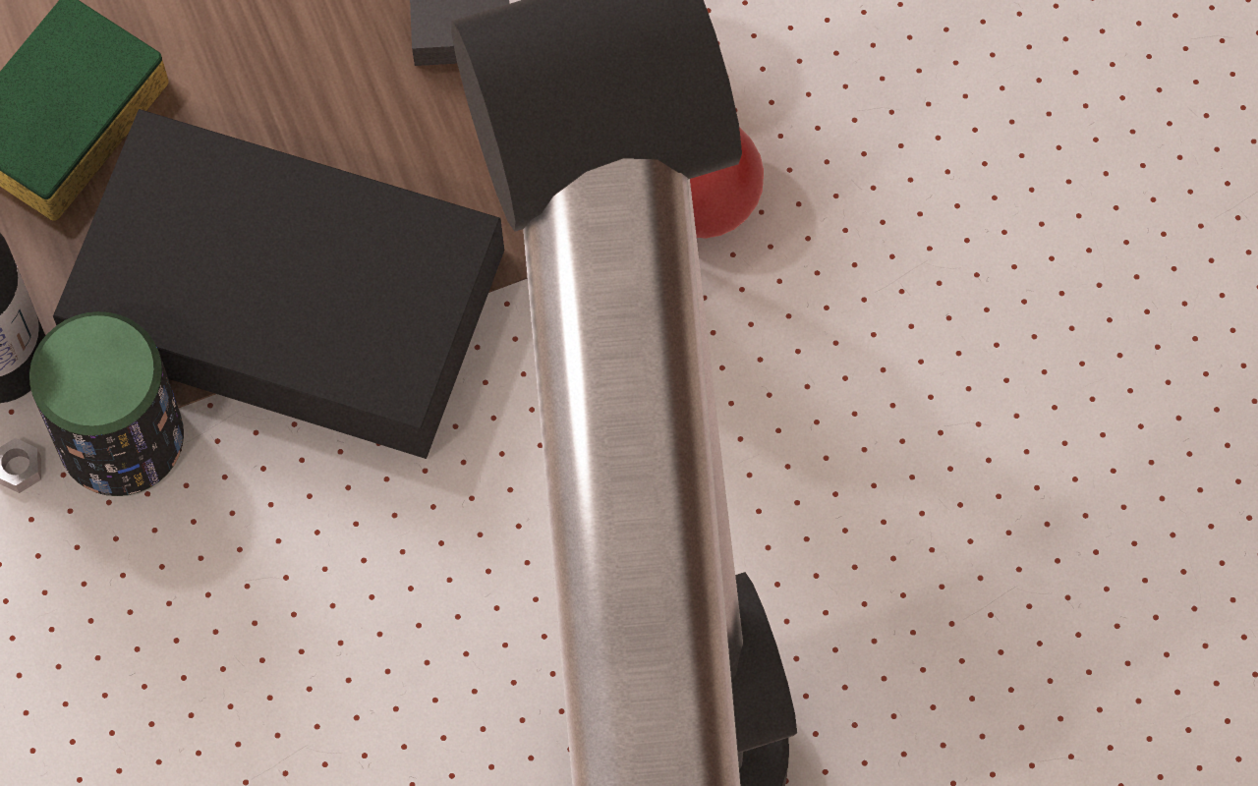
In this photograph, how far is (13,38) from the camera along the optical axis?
7.921 feet

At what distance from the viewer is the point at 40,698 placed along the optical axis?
2.267 meters

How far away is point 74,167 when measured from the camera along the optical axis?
234.5 centimetres

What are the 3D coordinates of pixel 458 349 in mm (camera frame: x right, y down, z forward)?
(-99, -25, 2306)

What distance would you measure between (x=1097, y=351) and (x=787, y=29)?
276 millimetres

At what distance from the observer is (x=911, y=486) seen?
230.4cm

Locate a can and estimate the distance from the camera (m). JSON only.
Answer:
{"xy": [107, 403], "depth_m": 2.210}

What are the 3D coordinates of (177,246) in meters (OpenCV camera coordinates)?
(-0.262, -0.085, 2.309)

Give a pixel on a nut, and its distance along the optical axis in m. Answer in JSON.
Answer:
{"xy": [26, 477], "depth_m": 2.301}

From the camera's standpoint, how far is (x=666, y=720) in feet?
5.366

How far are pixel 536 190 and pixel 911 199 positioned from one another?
77.0cm

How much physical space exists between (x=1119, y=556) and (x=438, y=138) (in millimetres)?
477

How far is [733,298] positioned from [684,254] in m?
0.702

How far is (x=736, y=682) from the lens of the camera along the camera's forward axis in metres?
2.058

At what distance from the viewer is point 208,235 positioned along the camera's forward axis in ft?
7.583

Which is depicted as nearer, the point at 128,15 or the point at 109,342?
the point at 109,342

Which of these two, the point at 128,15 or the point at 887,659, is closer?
the point at 887,659

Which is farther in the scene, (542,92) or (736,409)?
(736,409)

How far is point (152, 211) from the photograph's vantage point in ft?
7.603
